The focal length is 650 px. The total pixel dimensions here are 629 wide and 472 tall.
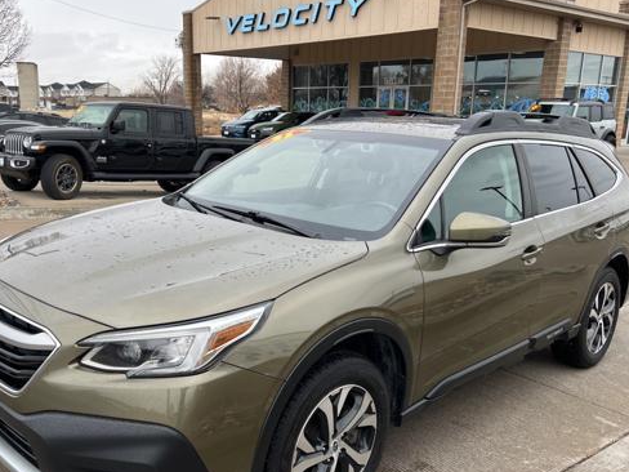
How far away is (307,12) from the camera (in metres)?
22.2

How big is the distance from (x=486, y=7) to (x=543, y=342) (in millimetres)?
16595

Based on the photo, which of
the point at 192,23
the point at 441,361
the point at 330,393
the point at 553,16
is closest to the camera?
the point at 330,393

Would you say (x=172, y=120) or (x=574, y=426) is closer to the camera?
(x=574, y=426)

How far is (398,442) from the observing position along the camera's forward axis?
3.50 m

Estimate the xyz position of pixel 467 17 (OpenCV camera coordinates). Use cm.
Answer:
(408, -585, 1784)

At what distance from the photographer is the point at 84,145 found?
11.5 m

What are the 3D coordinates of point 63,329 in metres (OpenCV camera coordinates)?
(-0.85, 0.32, 2.13)

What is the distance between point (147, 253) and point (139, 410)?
2.57 ft

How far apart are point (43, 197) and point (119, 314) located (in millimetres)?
10476

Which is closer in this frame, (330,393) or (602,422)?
(330,393)

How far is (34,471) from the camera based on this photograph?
7.04ft

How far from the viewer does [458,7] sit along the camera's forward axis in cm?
1743

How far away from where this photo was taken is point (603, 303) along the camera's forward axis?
472 cm

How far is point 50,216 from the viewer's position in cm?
1024

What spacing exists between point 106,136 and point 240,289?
10195 millimetres

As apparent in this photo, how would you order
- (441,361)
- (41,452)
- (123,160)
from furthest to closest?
(123,160) → (441,361) → (41,452)

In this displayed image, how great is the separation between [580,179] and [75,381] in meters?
3.53

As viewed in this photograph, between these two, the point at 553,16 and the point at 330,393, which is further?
the point at 553,16

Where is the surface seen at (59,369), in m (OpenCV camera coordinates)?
(-0.85, 0.44, 2.09)

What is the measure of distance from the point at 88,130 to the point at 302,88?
71.5 ft

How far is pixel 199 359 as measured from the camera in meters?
2.11

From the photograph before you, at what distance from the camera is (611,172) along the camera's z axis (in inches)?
189
